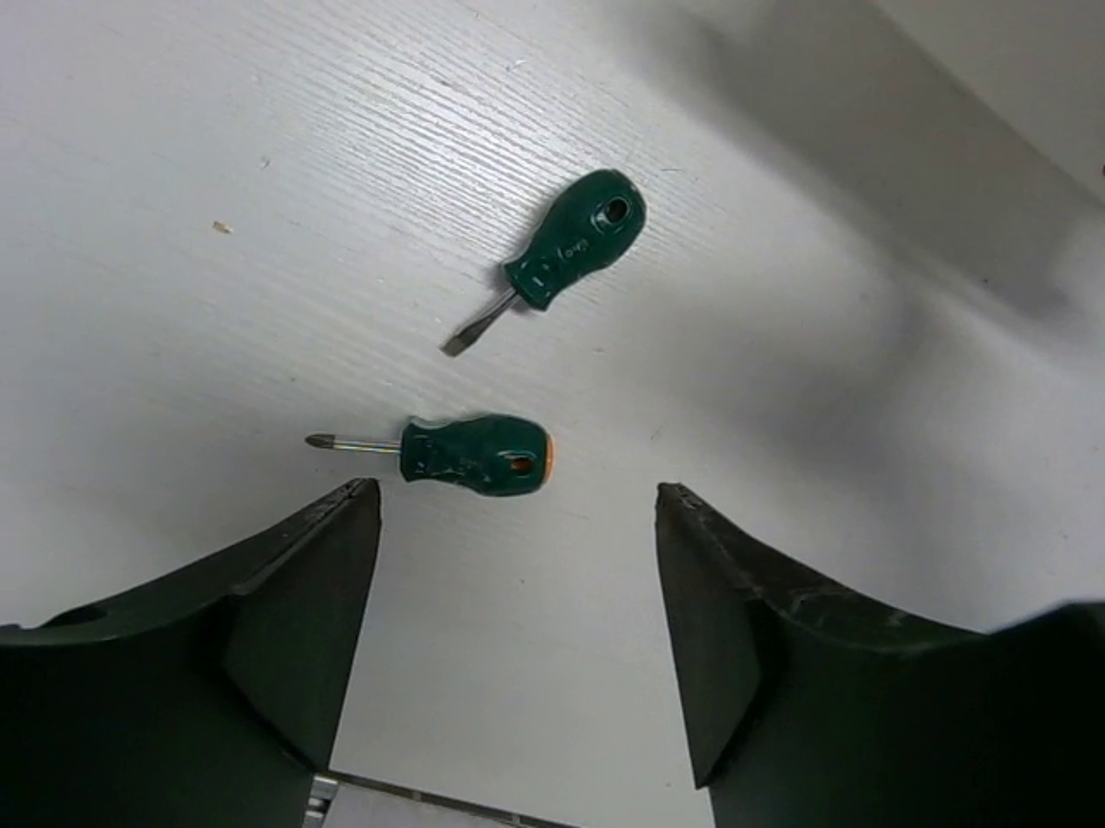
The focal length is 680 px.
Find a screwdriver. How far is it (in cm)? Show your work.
Position in the image: (593, 223)
Edges: (470, 345), (633, 183)
Size in the image = sqrt((633 - 470)**2 + (345 - 183)**2) = 230 px
Real size ~ 9.1 cm
Distance = focal length * real size / size in the image = 680 * 9.1 / 230 = 26.9 cm
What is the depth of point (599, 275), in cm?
29.1
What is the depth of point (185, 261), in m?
0.254
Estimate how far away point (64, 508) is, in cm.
26.3
